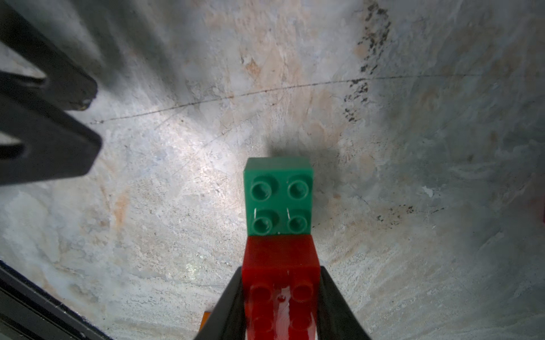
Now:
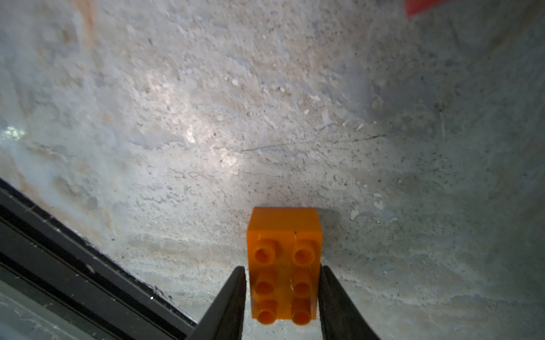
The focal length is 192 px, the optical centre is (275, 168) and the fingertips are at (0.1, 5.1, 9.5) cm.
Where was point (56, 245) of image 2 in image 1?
[61, 320]
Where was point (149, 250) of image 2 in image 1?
[128, 326]
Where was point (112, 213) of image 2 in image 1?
[107, 305]
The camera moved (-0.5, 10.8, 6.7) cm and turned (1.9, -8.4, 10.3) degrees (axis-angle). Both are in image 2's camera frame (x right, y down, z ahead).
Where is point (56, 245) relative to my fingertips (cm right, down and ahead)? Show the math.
Match in image 1: (61, 320)
Lens distortion: small, but non-square pixels can throw off triangulation
Estimated depth ≈ 10.6 cm
Right of the camera ≈ -12.2 cm
Down from the camera ≈ 4.0 cm
From the fingertips = (right, down, depth) - fingertips = (-12.2, 4.0, 10.6) - (0.1, 5.1, 9.5) = (-12.3, -1.1, 1.1) cm
Would closing now pinch that exact spot? no
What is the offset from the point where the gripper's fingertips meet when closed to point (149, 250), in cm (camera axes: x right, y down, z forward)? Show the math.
Match in image 1: (128, 326)
Lens distortion: small, but non-square pixels can throw off triangulation
Estimated depth ≈ 10.7 cm
Right of the camera ≈ -7.1 cm
Down from the camera ≈ 4.3 cm
From the fingertips = (right, down, depth) - fingertips = (-7.1, 4.3, 10.7) - (0.1, 5.1, 9.5) = (-7.2, -0.8, 1.2) cm
Would closing now pinch that exact spot? no
